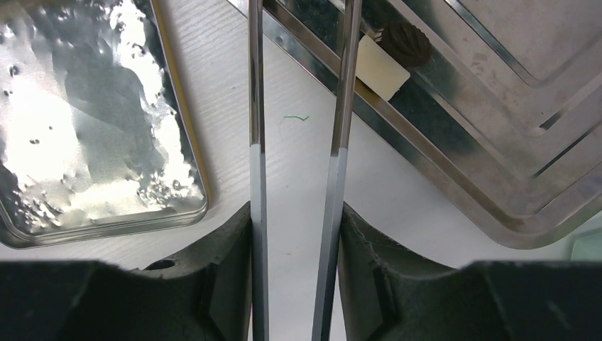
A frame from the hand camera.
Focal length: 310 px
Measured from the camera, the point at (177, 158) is 8.7 in away.
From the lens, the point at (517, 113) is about 7.7 in away.
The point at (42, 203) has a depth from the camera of 9.5 in.
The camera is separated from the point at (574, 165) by 8.0 in.
